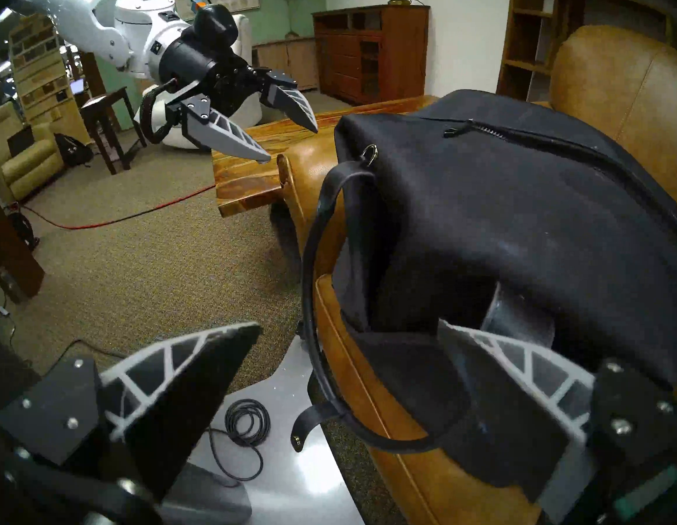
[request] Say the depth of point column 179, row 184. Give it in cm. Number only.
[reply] 192
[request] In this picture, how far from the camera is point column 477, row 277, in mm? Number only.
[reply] 166
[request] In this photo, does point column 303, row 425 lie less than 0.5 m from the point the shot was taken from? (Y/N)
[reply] Y
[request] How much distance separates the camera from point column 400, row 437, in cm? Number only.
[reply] 33
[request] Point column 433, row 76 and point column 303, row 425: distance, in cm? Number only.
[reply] 280
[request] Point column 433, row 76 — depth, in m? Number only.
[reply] 2.25
